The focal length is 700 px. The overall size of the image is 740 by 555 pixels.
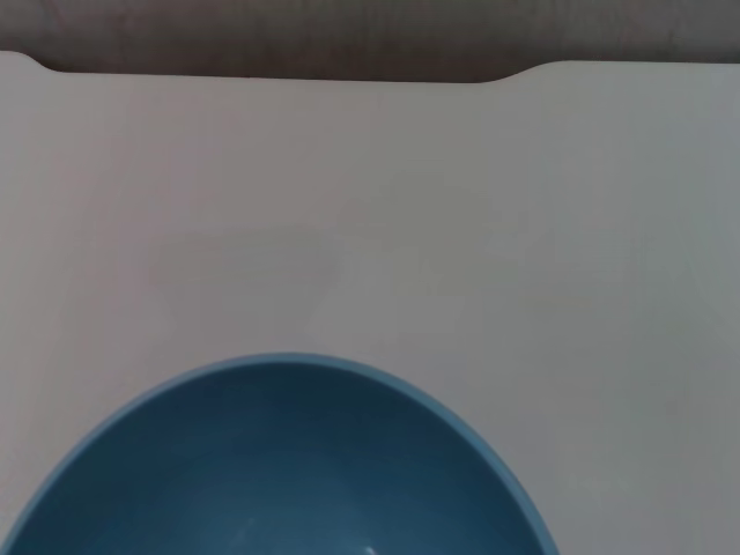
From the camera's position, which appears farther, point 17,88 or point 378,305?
point 17,88

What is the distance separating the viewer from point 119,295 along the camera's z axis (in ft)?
1.30

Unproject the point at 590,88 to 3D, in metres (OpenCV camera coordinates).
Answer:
(0.140, -0.126, 0.467)

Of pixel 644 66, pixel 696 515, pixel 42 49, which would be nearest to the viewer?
pixel 696 515

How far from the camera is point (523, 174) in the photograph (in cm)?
42.4

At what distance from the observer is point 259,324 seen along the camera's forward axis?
0.38 meters

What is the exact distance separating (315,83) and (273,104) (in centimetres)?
3.5

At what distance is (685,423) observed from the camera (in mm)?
319

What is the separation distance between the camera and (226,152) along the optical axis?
1.520ft

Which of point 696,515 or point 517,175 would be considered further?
point 517,175

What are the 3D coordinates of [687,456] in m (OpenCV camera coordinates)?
(0.136, 0.078, 0.310)

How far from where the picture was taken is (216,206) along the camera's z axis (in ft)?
1.42

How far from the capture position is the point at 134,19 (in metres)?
0.55

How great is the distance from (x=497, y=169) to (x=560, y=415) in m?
0.17

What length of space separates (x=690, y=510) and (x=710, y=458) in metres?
0.03

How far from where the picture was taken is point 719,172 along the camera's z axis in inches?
16.12

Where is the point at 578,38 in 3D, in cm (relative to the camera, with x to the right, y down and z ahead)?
(13.9, -16.7, 49.1)

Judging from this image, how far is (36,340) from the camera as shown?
0.38 meters

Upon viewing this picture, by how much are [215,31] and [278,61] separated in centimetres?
5.1

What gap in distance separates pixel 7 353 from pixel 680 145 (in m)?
0.40

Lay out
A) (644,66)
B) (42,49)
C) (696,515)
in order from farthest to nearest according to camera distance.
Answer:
(42,49) > (644,66) > (696,515)

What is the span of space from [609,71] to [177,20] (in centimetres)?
32.1
